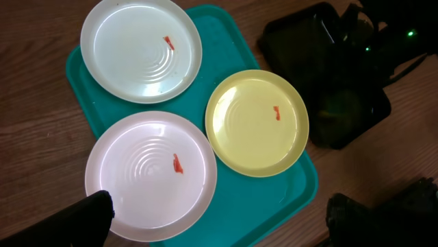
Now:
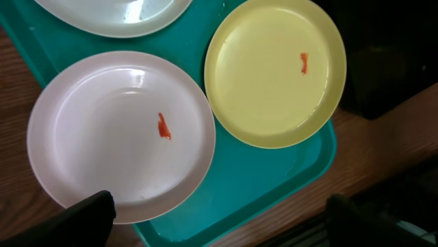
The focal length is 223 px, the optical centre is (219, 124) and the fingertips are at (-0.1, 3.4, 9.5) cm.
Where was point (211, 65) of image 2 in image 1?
[210, 119]
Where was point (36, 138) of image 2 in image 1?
[90, 175]
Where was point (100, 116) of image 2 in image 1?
[132, 158]
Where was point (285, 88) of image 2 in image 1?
[266, 131]
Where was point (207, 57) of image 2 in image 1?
[206, 113]
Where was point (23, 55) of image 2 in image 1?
[88, 119]
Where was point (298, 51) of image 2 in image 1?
[271, 105]
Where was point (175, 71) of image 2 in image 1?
[184, 122]
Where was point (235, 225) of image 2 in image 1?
out of view
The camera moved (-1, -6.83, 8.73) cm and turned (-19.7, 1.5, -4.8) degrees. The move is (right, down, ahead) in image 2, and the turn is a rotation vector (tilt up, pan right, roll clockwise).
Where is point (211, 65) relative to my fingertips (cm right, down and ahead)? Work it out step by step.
In image 1: (210, 119)
Lens distortion: small
With the camera's turn undone = (210, 119) rotated by (19.7, -1.5, 4.8) degrees = (207, 37)
Parallax in y = 37 − 65 = -28 px
Pixels from centre = 37 − 124 = -87 px
Depth = (focal length × move down − pixels from centre × move ahead) ÷ parallax = (223 × (-6.83) − (-87) × 8.73) ÷ (-28) = (-1523.09 − (-759.51)) ÷ (-28) = -763.58 ÷ (-28) = 27.3 cm
Right of the camera = (x − centre x) × depth ÷ focal length = (211 − 219) × 27.3 ÷ 223 = -1.0 cm
Down from the camera = (y − centre y) × depth ÷ focal length = (65 − 124) × 27.3 ÷ 223 = -7.2 cm
From the fingertips = (right, down, depth) − fingertips = (-1.0, -7.2, 27.3) − (-0.1, 3.4, 9.5) = (-0.9, -10.6, 17.8) cm
Is that point where the fingertips would close? no
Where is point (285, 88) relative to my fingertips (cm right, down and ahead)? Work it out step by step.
In image 1: (266, 131)
Lens distortion: small
With the camera's turn undone = (266, 131) rotated by (19.7, -1.5, 4.8) degrees = (264, 56)
Parallax in y = 56 − 88 = -32 px
Pixels from centre = 56 − 124 = -68 px
Depth = (focal length × move down − pixels from centre × move ahead) ÷ parallax = (223 × (-6.83) − (-68) × 8.73) ÷ (-32) = (-1523.09 − (-593.64)) ÷ (-32) = -929.45 ÷ (-32) = 29.0 cm
Right of the camera = (x − centre x) × depth ÷ focal length = (285 − 219) × 29.0 ÷ 223 = 8.6 cm
Down from the camera = (y − centre y) × depth ÷ focal length = (88 − 124) × 29.0 ÷ 223 = -4.7 cm
From the fingertips = (right, down, depth) − fingertips = (8.6, -4.7, 29.0) − (-0.1, 3.4, 9.5) = (8.7, -8.1, 19.5) cm
Is that point where the fingertips would close? no
